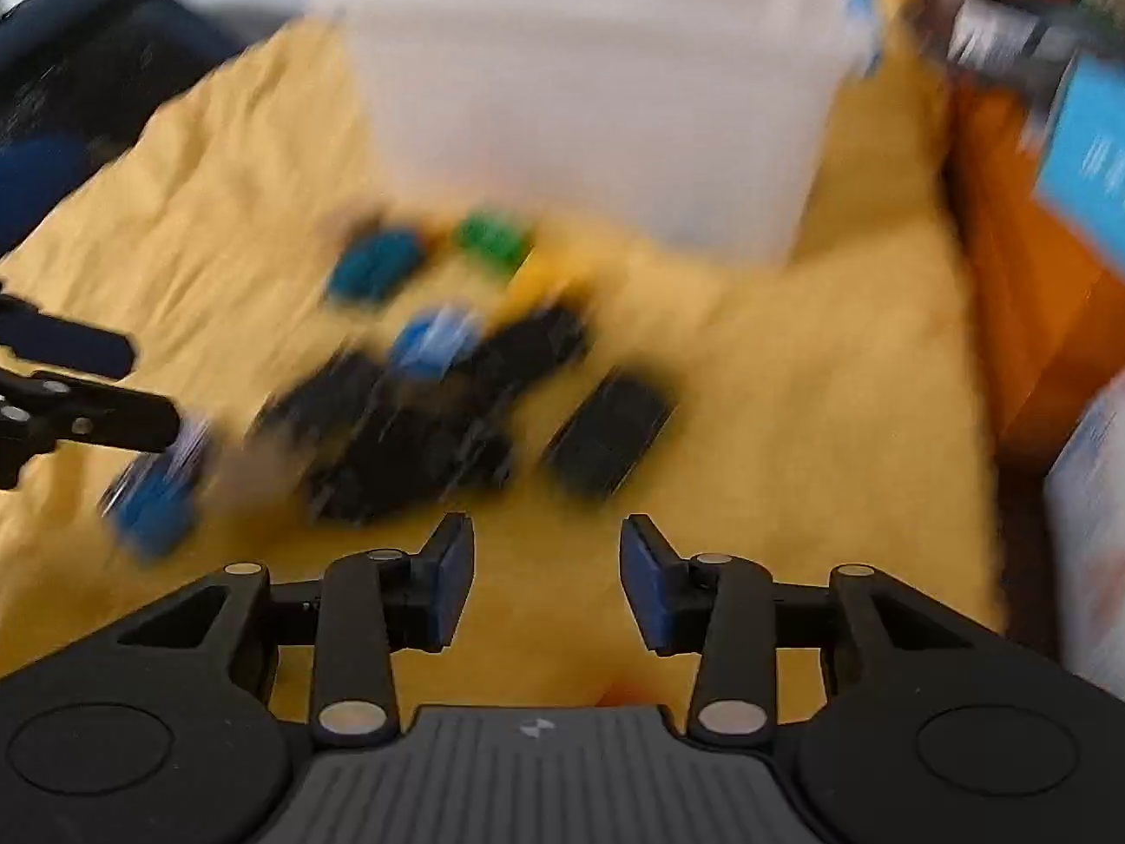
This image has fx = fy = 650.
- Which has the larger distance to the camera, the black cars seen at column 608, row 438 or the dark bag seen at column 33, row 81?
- It's the dark bag.
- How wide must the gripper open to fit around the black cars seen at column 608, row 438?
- My estimate is 1.2 in.
